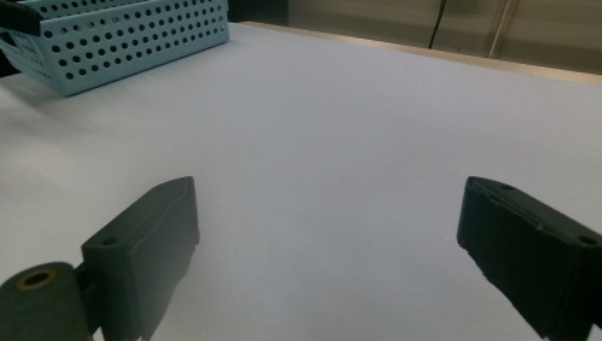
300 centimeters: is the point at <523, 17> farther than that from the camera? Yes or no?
No.
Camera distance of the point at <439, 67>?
40.8 centimeters.
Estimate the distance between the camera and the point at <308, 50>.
48.2 centimeters.
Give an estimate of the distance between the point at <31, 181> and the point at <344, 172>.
25.1 centimeters.
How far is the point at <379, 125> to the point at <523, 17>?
134.2 centimeters.
